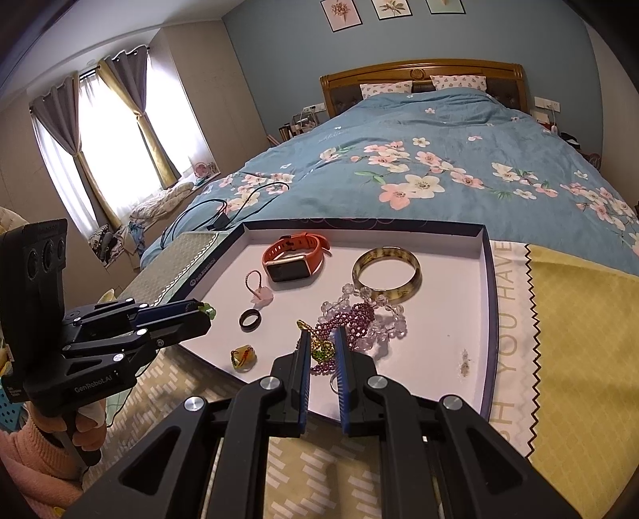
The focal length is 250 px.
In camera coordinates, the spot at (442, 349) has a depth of 15.3 cm.
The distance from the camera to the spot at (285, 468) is 12.1 cm.
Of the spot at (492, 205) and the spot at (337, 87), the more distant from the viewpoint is the spot at (337, 87).
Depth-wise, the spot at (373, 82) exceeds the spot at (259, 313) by 132.5 cm.
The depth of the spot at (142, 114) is 154.0 cm.
